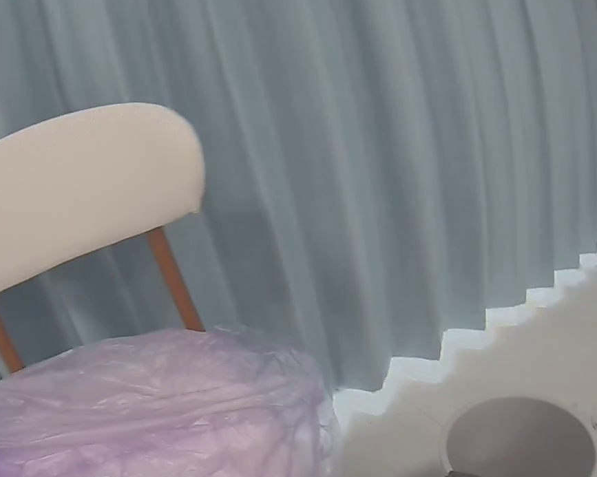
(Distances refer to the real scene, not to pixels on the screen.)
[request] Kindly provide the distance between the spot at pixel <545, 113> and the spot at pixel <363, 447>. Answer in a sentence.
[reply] As the crow flies, the spot at pixel <545, 113> to the spot at pixel <363, 447> is 116.1 cm.
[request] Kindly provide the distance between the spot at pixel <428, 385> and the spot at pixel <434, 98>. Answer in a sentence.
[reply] As the crow flies, the spot at pixel <428, 385> to the spot at pixel <434, 98> is 76.3 cm.
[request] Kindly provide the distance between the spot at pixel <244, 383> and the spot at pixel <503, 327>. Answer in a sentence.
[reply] As the crow flies, the spot at pixel <244, 383> to the spot at pixel <503, 327> is 105.2 cm.
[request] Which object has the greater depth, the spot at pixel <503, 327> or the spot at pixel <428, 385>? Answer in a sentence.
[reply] As for the spot at pixel <503, 327> and the spot at pixel <428, 385>, the farther away is the spot at pixel <503, 327>.
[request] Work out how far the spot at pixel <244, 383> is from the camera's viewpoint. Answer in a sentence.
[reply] The camera is separated from the spot at pixel <244, 383> by 30.4 cm.
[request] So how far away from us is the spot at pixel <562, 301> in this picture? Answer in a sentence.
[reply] By my estimate, the spot at pixel <562, 301> is 109.2 cm from the camera.
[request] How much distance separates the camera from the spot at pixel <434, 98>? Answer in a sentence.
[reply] The spot at pixel <434, 98> is at a depth of 90.5 cm.
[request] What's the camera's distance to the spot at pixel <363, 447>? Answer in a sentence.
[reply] By my estimate, the spot at pixel <363, 447> is 73.8 cm from the camera.
